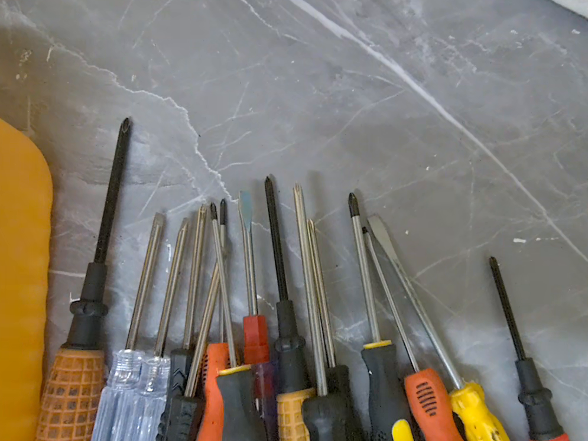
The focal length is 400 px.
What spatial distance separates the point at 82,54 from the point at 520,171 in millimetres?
268

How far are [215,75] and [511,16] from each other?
17.2cm

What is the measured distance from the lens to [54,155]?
0.851 ft

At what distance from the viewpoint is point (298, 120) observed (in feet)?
0.772

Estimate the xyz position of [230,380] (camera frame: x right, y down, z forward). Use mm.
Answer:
(-27, 67, 176)

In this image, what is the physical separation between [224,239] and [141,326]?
65 millimetres

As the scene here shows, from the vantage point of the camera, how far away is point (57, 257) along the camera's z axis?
0.245 meters

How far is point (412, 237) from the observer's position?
0.684 feet

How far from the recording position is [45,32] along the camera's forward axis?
11.00 inches

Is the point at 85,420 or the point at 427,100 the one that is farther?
the point at 427,100

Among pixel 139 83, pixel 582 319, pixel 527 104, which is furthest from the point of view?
pixel 139 83

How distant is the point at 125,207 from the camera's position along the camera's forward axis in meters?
0.243

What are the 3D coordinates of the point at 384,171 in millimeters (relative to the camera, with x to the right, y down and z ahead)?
(51, -24, 219)

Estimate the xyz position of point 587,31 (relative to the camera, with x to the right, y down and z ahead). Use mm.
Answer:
(162, -96, 215)

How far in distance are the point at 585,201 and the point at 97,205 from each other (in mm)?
270

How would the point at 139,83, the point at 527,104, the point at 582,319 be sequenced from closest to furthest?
1. the point at 582,319
2. the point at 527,104
3. the point at 139,83

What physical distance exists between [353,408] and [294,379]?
0.116 feet

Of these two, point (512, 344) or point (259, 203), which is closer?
point (512, 344)

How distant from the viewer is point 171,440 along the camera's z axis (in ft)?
0.603

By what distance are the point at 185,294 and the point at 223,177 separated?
65mm

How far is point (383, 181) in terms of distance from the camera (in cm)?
21.8

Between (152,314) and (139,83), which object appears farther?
(139,83)

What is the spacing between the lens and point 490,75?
21.9cm
